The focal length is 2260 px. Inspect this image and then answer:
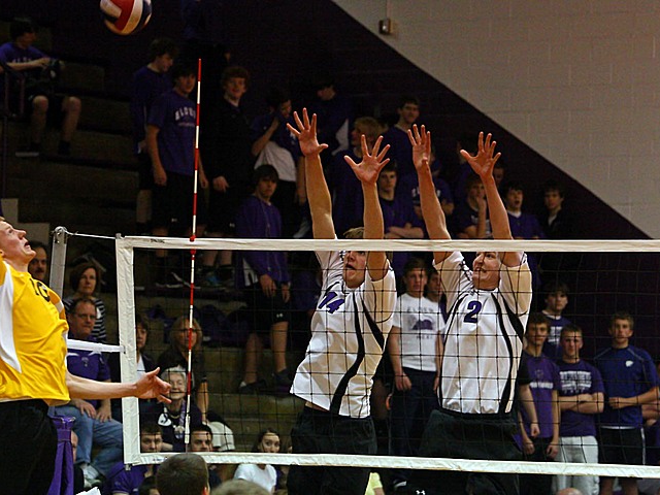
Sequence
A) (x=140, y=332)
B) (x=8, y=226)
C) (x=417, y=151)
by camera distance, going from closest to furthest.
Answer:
(x=8, y=226) → (x=417, y=151) → (x=140, y=332)

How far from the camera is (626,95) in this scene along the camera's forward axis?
2278cm

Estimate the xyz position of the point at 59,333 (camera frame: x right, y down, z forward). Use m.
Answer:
(-1.32, 0.42, 11.02)

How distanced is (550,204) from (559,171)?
64cm

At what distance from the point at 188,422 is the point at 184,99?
8.73 meters

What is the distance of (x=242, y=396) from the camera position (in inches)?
792

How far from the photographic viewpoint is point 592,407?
762 inches

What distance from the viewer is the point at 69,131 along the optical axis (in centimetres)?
2350

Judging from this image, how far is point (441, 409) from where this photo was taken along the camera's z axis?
43.0 ft

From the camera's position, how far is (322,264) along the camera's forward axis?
45.0 feet

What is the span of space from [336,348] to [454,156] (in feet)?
36.3

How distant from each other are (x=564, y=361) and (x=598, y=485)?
1129 millimetres

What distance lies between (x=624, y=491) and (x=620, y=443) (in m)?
0.55

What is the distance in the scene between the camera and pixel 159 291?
2163cm

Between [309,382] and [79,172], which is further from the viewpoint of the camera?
[79,172]

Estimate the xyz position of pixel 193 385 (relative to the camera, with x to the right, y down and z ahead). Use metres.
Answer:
(-1.14, 1.15, 18.77)

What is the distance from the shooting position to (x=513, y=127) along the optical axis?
23435mm

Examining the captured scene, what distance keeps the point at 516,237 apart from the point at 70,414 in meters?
5.58

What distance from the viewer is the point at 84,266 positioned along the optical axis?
61.5 ft

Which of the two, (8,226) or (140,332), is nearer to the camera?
(8,226)

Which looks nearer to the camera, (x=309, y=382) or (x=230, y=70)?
(x=309, y=382)

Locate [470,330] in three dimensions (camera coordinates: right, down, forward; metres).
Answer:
(0.82, 0.48, 13.09)

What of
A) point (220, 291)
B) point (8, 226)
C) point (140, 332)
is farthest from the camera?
point (220, 291)
